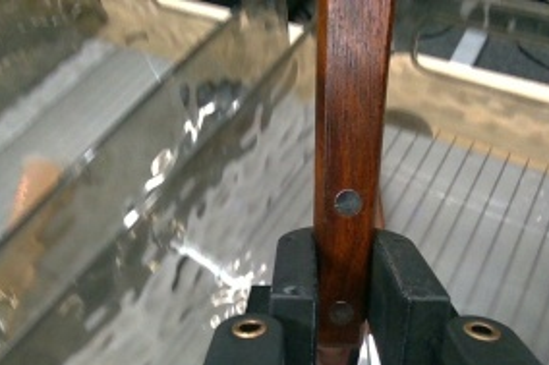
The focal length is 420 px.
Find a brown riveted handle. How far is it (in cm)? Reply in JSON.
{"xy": [354, 22], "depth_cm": 7.1}
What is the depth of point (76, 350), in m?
0.192
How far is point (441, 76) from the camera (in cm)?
23.0
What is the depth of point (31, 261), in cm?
15.3
